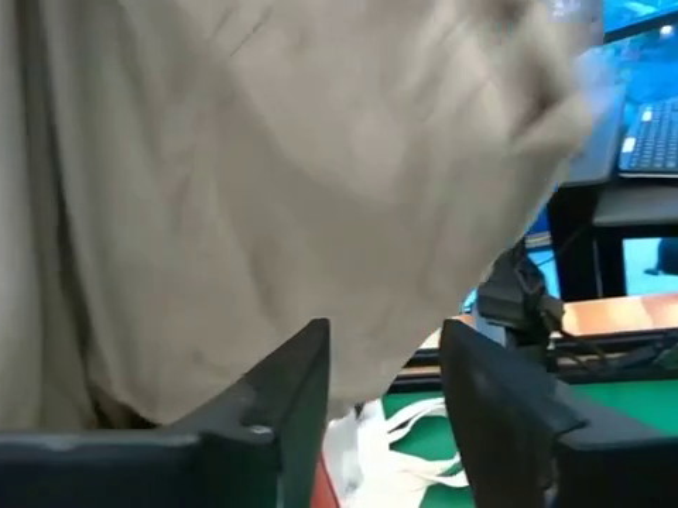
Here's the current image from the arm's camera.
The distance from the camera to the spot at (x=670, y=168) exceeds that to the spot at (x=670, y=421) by 37.6 centimetres.
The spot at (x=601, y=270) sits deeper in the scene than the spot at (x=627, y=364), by 31.6 centimetres.
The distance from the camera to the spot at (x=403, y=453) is 56.1 centimetres.
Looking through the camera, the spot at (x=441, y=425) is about 59.4 centimetres away.
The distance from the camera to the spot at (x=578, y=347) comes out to 60.0 centimetres.
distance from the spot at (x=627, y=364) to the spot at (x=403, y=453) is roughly 29.6 centimetres
